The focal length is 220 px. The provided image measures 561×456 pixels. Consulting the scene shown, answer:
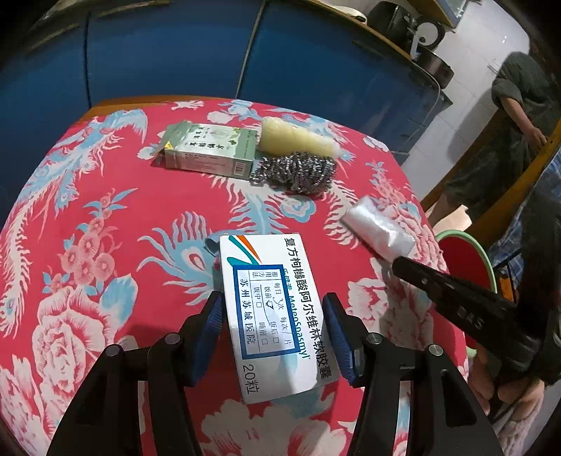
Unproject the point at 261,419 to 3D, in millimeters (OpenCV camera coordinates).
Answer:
(-9, 114, 103)

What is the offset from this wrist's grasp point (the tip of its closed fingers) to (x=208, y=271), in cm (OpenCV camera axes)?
(-4.8, -1.3, 1.8)

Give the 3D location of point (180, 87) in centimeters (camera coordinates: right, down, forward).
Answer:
(-22.6, -35.8, 38.0)

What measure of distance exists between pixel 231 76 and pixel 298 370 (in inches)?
22.89

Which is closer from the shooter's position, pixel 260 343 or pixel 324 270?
pixel 260 343

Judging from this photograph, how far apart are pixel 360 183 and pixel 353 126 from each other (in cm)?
67.6

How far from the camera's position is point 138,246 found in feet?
0.466

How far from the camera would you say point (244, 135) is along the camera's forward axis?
20.1 centimetres

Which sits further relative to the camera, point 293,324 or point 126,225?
point 126,225

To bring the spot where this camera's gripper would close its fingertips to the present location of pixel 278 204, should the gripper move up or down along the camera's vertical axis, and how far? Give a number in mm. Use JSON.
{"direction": "up", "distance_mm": 67}

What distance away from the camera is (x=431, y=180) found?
3.706ft

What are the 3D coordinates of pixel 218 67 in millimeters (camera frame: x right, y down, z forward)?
(-136, -407, 378)

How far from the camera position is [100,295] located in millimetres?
114

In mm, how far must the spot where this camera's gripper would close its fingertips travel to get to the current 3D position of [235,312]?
39

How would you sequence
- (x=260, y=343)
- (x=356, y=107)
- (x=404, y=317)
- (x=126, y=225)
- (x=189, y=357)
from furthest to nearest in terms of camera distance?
(x=356, y=107) > (x=404, y=317) > (x=126, y=225) > (x=260, y=343) > (x=189, y=357)

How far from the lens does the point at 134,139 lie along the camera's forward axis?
200 mm

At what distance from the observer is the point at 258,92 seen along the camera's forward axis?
49.0 centimetres

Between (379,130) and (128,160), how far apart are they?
1035mm

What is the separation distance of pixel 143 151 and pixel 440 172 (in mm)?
1525

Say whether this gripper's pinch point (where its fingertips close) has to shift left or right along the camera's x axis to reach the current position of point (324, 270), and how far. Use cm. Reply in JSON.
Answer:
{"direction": "right", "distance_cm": 4.1}

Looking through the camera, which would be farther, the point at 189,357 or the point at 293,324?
the point at 293,324

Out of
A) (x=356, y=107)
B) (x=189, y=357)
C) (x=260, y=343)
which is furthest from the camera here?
(x=356, y=107)

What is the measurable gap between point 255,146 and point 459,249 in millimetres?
454

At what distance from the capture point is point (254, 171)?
0.211 m

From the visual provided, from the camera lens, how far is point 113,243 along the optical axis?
0.136 meters

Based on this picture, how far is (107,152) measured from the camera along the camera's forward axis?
0.588 feet

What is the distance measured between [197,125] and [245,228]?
0.130 metres
